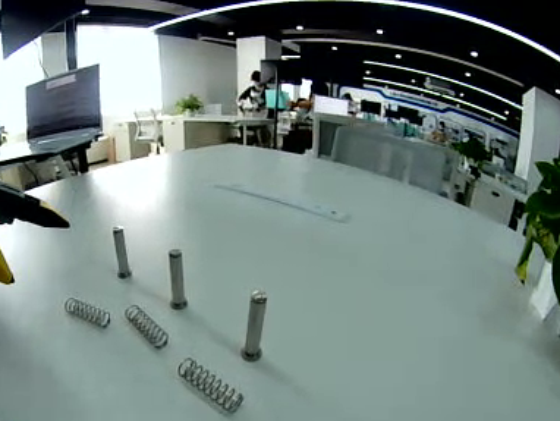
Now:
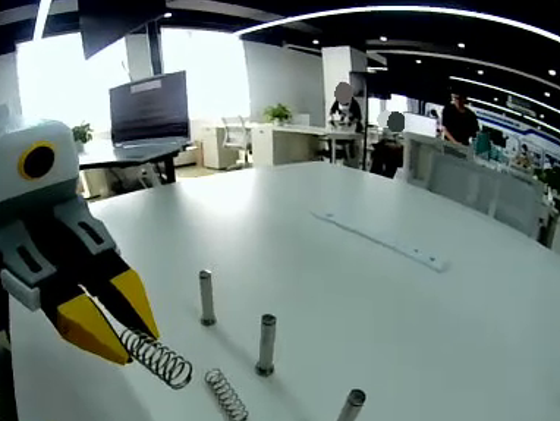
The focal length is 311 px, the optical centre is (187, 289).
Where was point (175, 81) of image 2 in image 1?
[89, 74]
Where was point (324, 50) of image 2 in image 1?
[239, 41]
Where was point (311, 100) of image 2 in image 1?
[223, 90]
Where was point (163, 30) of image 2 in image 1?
[79, 27]
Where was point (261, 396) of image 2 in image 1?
[178, 324]
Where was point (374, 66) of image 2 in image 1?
[288, 54]
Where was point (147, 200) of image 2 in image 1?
[62, 187]
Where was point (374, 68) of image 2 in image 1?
[288, 56]
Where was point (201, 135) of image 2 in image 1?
[113, 131]
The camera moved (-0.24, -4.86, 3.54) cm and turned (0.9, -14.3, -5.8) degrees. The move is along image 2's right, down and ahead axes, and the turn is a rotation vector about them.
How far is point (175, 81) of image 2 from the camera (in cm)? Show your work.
Match in image 1: (89, 74)
Lens distortion: too large to triangulate
Depth ≈ 82.4 cm
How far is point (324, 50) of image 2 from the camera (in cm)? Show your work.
Match in image 1: (239, 41)
Lens distortion: too large to triangulate
Depth ≈ 366.7 cm
